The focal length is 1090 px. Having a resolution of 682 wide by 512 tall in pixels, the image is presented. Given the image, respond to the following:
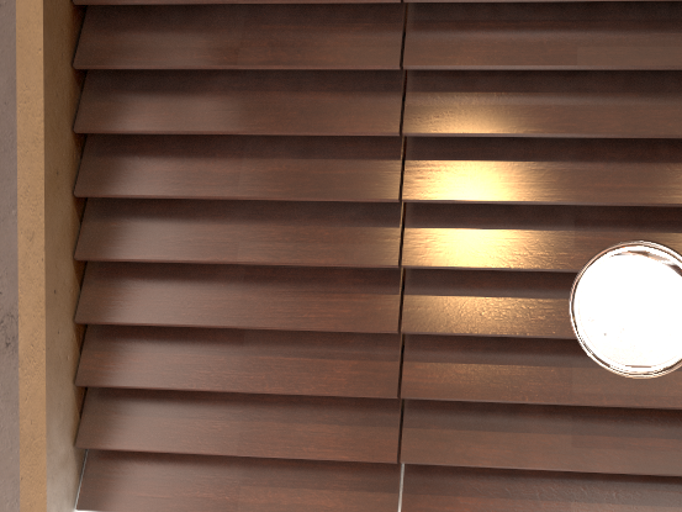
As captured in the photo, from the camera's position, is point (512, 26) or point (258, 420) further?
point (258, 420)

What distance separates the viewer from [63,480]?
335 cm

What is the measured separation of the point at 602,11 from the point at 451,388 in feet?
3.80

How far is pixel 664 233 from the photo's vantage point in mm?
3030

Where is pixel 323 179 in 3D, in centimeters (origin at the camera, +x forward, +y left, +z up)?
(318, 5, 22)

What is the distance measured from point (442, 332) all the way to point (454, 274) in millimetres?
181

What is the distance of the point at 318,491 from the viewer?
130 inches

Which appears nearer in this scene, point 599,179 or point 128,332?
point 599,179

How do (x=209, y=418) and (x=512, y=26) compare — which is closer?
(x=512, y=26)

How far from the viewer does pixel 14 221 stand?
1.96m

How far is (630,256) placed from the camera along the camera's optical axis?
1460mm

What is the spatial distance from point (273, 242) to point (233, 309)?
0.23 m

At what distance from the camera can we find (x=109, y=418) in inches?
134

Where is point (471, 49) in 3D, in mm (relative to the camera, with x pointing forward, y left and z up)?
(3048, -369, 582)

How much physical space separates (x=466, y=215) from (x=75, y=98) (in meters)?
1.22

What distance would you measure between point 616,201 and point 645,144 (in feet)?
0.66

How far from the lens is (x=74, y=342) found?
338 centimetres

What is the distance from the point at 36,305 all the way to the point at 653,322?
1.14 meters

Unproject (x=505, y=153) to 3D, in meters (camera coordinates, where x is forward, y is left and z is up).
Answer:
(3.11, -0.47, 0.29)

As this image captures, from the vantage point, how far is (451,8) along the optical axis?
3119 millimetres

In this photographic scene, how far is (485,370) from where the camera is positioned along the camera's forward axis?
10.4ft
